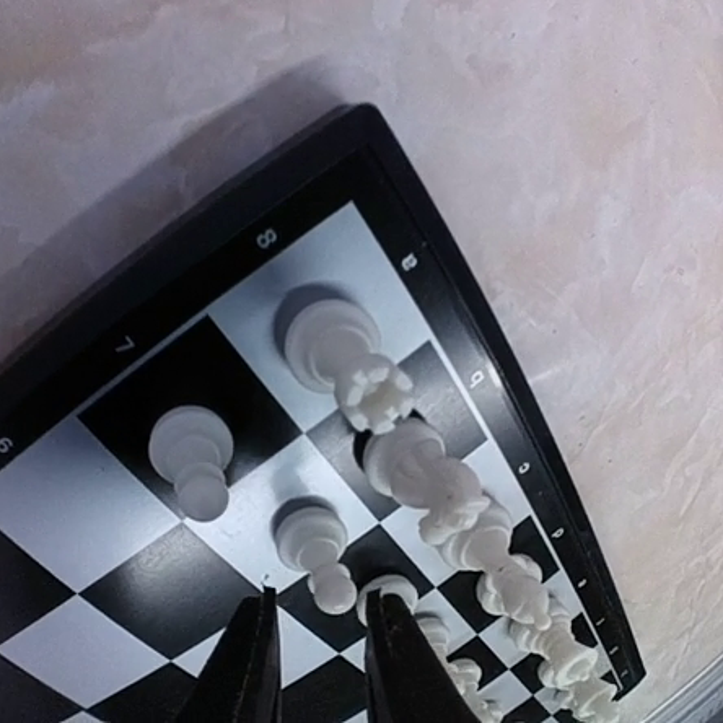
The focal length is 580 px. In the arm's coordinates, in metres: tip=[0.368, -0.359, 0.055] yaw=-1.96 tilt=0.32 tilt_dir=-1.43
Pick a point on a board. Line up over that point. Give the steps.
Board: at (25, 577)
Spot straight below the gripper: (291, 546)
Offset right in the picture ~ -0.059 m
Offset up in the picture ~ -0.005 m
Picture right, in the arm's axes = (cos(yaw), sin(yaw)) = (cos(-1.96), sin(-1.96)) = (-0.379, -0.925)
Picture up, in the arm's axes = (-sin(yaw), cos(yaw)) = (0.925, -0.379)
Move = offset right * picture right + offset up * picture up = -0.059 * (-0.379, -0.925) + (-0.005) * (0.925, -0.379) = (0.018, 0.056) m
Goal = tip + move = (0.368, -0.359) + (0.018, 0.056) = (0.386, -0.303) m
Length of the move = sqrt(0.018**2 + 0.056**2) = 0.059 m
Lined up before the move (within 0.02 m)? 0.059 >= 0.02, so no
